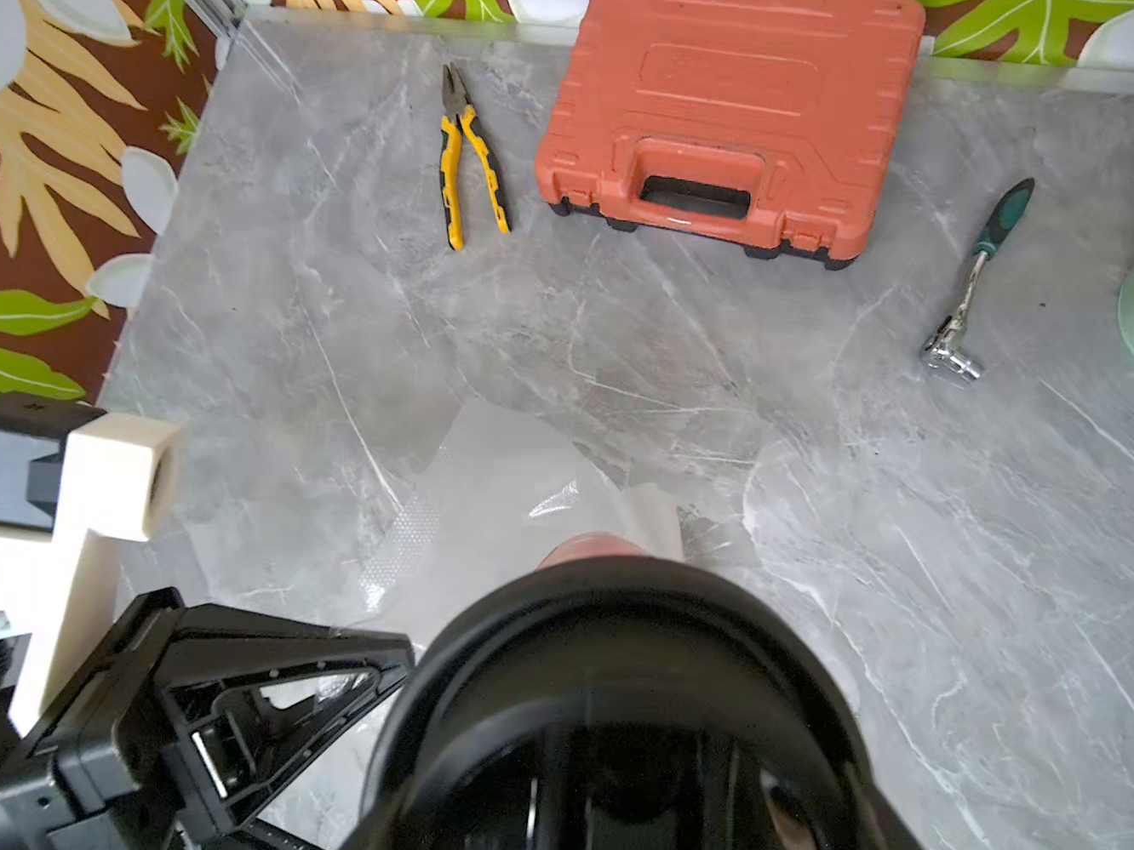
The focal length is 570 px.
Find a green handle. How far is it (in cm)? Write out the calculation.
Pixel: (1014, 200)
Edge pixels: (984, 252), (1028, 178)
Apparent size = sqrt((1028 - 984)^2 + (252 - 178)^2) = 86 px
Physical size ≈ 6.2 cm
Depth = focal length * physical size / apparent size = 570 * 6.2 / 86 = 41.1 cm
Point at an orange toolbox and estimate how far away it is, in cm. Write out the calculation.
Pixel: (730, 100)
Edge pixels: (567, 73), (893, 140)
Apparent size = sqrt((893 - 567)^2 + (140 - 73)^2) = 333 px
Physical size ≈ 26.0 cm
Depth = focal length * physical size / apparent size = 570 * 26.0 / 333 = 44.5 cm
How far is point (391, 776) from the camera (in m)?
0.094
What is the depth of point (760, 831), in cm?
8.2
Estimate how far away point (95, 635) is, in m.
0.192
